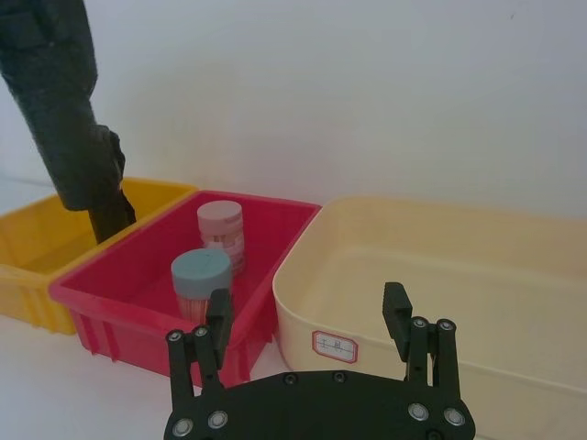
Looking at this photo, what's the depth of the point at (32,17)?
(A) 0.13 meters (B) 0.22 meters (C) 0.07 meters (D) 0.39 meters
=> B
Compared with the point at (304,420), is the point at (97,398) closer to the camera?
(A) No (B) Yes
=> A
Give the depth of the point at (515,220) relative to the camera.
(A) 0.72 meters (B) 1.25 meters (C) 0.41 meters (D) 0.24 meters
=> C
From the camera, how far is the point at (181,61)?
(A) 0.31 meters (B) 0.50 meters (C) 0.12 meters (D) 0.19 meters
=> B
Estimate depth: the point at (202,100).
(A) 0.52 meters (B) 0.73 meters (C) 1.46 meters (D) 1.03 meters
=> A
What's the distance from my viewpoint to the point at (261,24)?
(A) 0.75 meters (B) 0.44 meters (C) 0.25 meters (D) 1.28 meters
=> B
